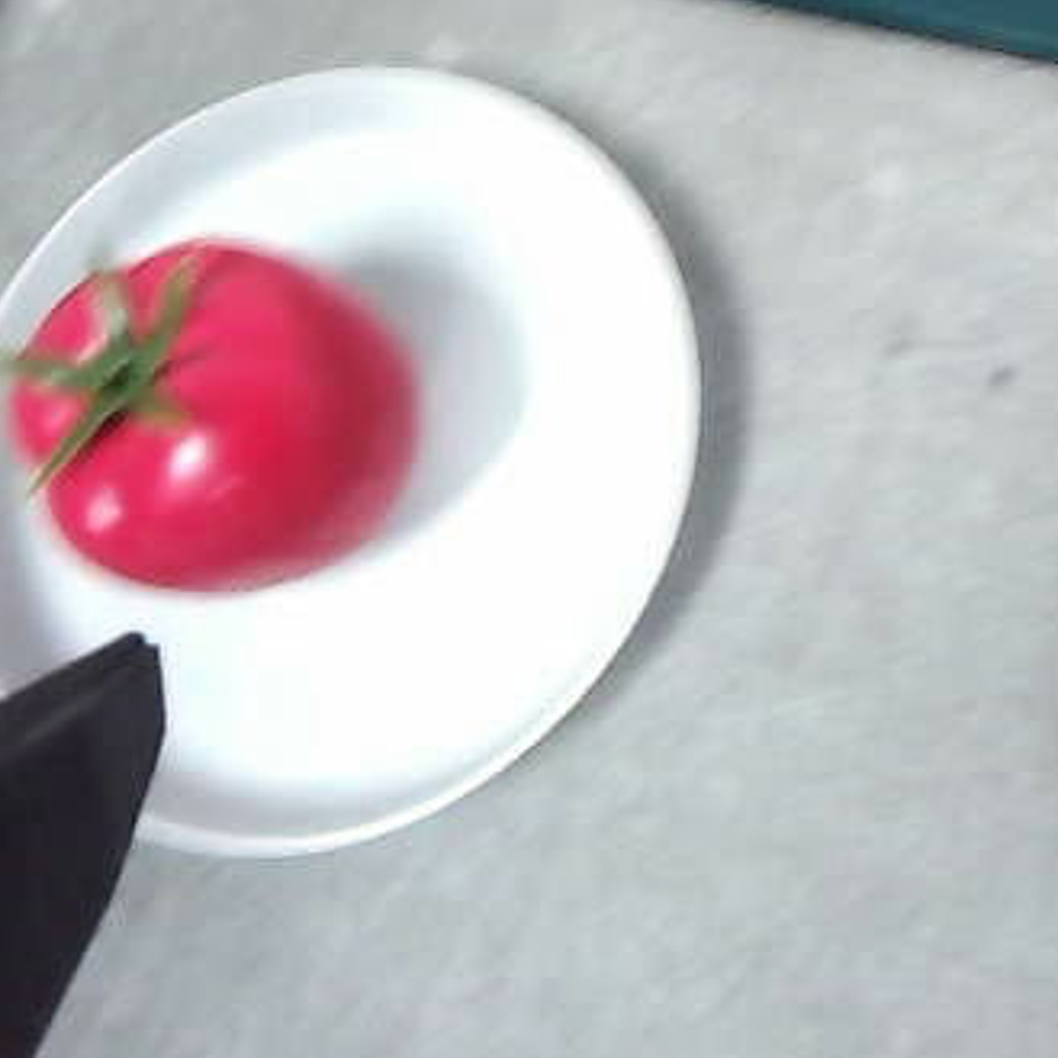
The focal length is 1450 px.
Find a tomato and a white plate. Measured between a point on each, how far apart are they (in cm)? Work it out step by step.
Tomato: at (213, 406), depth ≈ 28.7 cm
White plate: at (352, 696), depth ≈ 32.5 cm
Difference across the image ≈ 6.9 cm
Depth difference = 32.5 - 28.7 = 3.8 cm
Straight-line distance = √(difference across the image² + depth difference²) = √(6.9² + 3.8²) = 7.9 cm
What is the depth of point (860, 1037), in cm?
28.4
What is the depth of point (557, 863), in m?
0.31
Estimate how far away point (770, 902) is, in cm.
29.5
